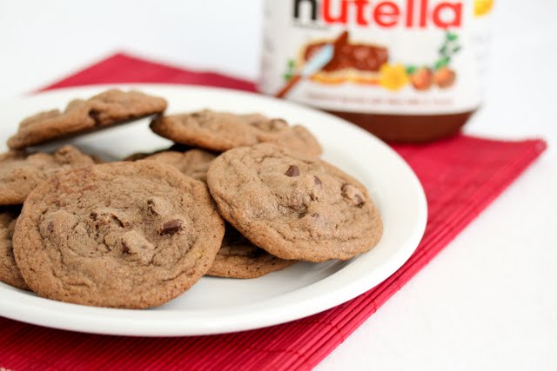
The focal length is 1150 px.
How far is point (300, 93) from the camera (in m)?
0.55
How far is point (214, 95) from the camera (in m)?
0.54
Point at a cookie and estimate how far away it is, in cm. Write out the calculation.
Position in the image: (117, 235)
Endpoints: (13, 246), (224, 225)
Span in pixels = √((224 - 13)² + (246 - 225)²) = 212 px
Physical span ≈ 7.3 cm
Distance = focal length · physical span / span in pixels = 1150 · 7.3 / 212 = 39.6 cm
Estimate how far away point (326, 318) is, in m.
0.41
